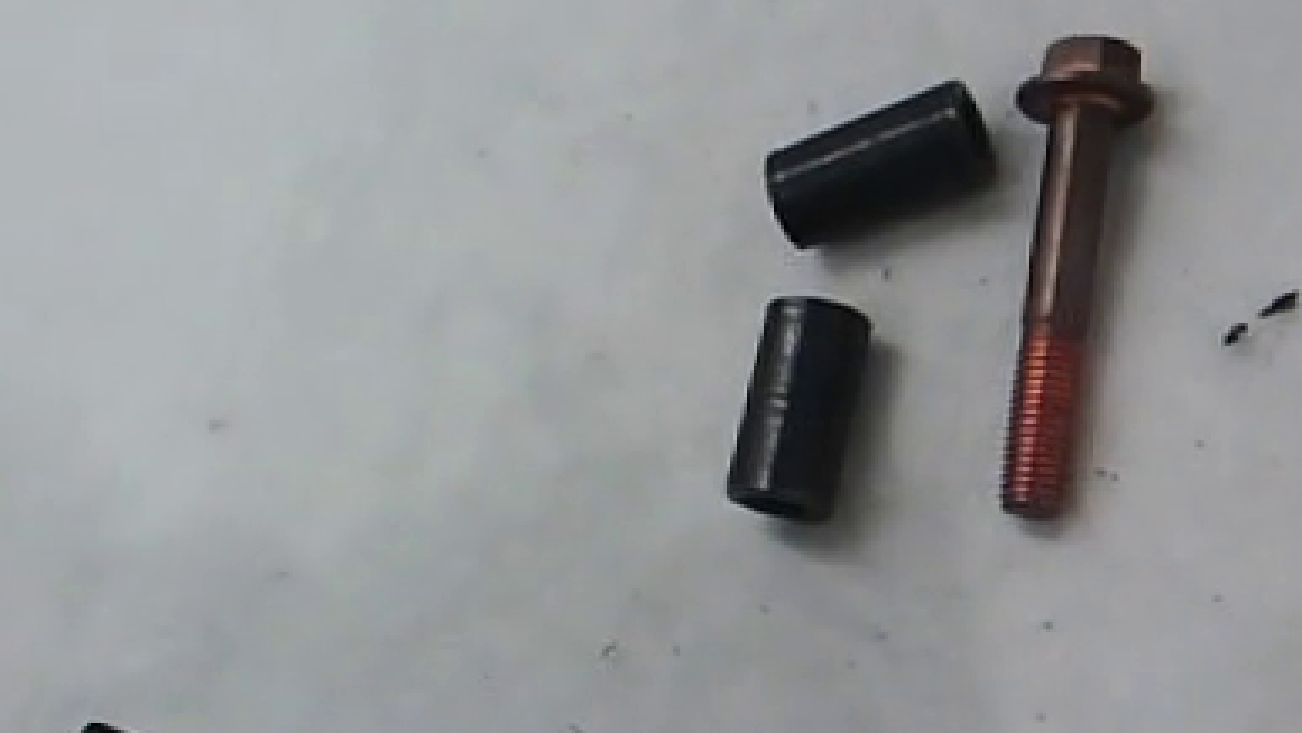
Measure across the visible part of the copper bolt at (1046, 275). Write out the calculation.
Real size ≈ 6.8 cm
Opposite edges: (1002, 485), (1098, 38)
Size in the image = √((1098 - 1002)² + (485 - 38)²) = 457 px
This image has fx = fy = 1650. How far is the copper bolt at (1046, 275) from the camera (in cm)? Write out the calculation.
Depth = focal length · real size / size in the image = 1650 · 6.8 / 457 = 24.6 cm
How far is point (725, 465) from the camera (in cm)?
28.1
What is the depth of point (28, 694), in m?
0.36
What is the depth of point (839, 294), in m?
0.28
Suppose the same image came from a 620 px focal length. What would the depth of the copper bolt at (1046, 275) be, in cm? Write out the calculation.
Depth = focal length · real size / size in the image = 620 · 6.8 / 457 = 9.2 cm
